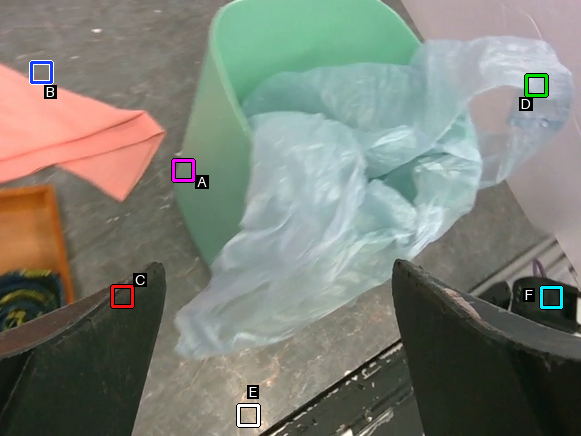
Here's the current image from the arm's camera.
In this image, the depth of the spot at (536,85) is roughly 310 mm.
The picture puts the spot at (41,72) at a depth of 465 mm.
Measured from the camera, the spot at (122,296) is 106 mm away.
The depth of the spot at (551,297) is 505 mm.
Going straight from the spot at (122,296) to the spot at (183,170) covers 316 mm.
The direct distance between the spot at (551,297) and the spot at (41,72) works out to 696 mm.
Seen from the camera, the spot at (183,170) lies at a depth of 407 mm.
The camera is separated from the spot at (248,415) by 438 mm.
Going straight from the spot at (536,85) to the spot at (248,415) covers 425 mm.
